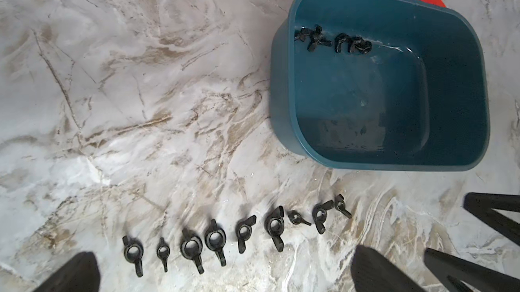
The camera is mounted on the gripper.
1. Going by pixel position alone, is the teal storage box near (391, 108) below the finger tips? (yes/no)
No.
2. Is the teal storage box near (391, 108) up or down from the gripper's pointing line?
Down.
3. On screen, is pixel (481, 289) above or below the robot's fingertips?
Below.
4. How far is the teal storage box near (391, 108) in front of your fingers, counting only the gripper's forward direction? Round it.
23 cm.
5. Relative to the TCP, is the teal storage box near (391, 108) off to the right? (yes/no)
Yes
